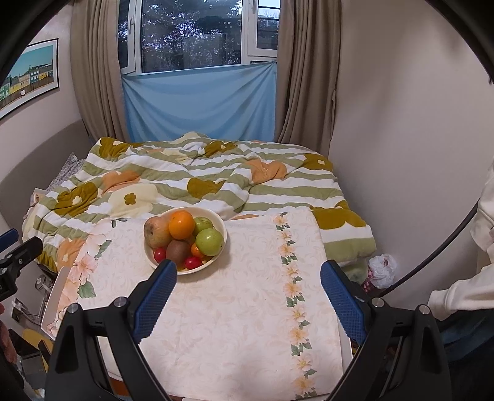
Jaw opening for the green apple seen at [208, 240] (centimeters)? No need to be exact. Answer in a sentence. The span of the green apple seen at [208, 240] from edge to edge is 5 cm.
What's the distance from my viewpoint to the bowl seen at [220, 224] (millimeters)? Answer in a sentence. Measured from the camera, the bowl seen at [220, 224] is 437 mm away.
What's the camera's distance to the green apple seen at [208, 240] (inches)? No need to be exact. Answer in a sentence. The camera is separated from the green apple seen at [208, 240] by 14 in.
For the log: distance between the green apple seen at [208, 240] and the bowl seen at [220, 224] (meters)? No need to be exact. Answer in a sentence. A straight line from the green apple seen at [208, 240] to the bowl seen at [220, 224] would be 0.09 m long.
